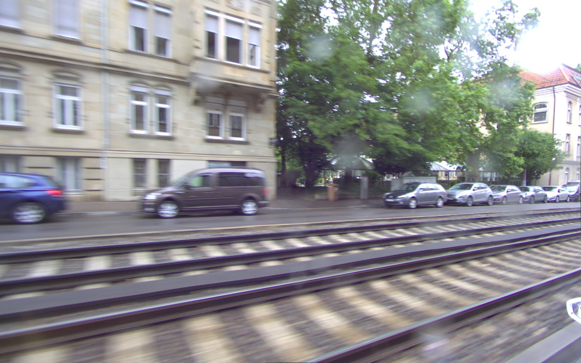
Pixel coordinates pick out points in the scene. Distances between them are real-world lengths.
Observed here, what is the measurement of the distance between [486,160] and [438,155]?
12.9 m

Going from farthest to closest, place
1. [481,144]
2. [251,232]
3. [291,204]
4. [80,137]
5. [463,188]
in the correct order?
1. [481,144]
2. [463,188]
3. [291,204]
4. [80,137]
5. [251,232]

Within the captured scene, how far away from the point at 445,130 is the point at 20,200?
72.5 ft

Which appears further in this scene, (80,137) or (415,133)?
(415,133)

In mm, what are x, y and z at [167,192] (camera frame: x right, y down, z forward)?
(-4271, 293, 10194)

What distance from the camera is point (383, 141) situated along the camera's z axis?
1578 cm

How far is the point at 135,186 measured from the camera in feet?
46.2

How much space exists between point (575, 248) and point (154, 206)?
11927 mm

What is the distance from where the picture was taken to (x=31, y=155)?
11.9 meters

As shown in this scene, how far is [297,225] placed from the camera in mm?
8271

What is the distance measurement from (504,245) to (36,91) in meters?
16.7

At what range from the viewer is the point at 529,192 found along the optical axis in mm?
24646

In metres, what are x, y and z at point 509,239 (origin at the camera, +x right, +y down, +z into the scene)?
(5.86, 1.44, 8.07)

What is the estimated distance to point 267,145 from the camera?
17.2 metres

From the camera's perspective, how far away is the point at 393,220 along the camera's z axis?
10183mm

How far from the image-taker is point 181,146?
48.7ft

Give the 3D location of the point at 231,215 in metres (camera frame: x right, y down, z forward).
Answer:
(-2.21, 1.11, 10.78)

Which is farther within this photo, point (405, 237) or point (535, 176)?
point (535, 176)

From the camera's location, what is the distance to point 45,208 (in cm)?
867

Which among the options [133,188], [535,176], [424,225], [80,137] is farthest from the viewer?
[535,176]

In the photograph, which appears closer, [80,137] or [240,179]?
[240,179]

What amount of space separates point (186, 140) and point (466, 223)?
12.8 m

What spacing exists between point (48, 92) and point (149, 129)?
387 centimetres
